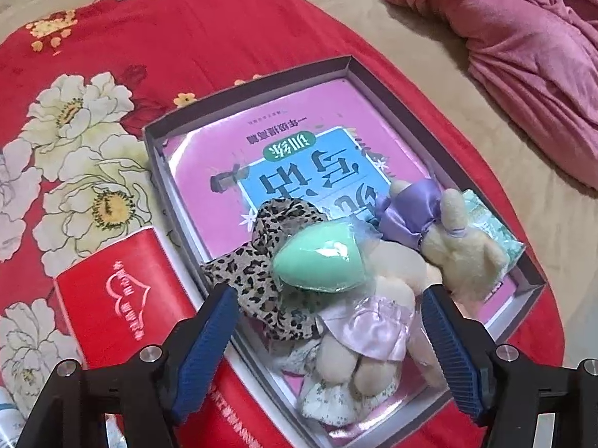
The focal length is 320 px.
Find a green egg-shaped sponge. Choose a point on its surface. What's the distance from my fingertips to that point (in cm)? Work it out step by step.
Where the fingertips would meet: pixel (332, 287), depth ≈ 13.1 cm
Green egg-shaped sponge: pixel (318, 260), depth ≈ 16.8 cm
Forward = object depth - fingertip depth = 16.8 - 13.1 = 3.7 cm
Right of the fingertips ≈ -0.7 cm
Down from the fingertips ≈ -0.5 cm
Total distance = √(forward² + right² + down²) = √(3.7² + (-0.7)² + (-0.5)²) = 3.8 cm
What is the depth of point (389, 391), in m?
0.18
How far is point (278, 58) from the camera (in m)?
0.34
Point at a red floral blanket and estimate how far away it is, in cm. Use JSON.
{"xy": [80, 68], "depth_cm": 28.3}
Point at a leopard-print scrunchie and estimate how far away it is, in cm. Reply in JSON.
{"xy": [261, 265], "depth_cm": 18.7}
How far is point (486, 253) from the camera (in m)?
0.18
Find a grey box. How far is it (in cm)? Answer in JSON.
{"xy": [256, 84], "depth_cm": 28.0}
